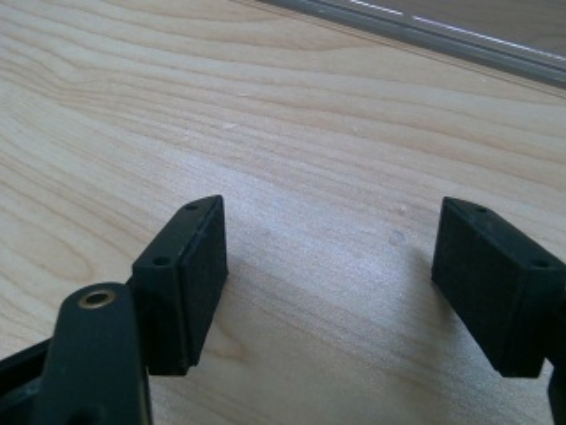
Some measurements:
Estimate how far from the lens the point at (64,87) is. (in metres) Around 0.147 m
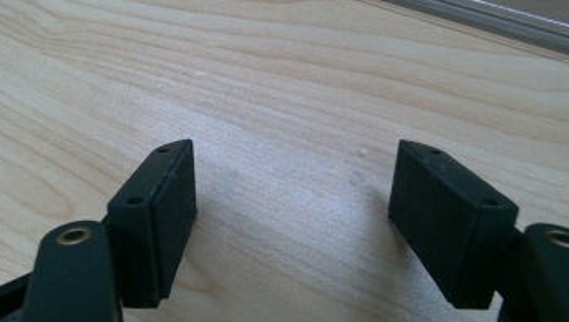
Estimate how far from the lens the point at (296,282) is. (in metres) Around 0.100 m
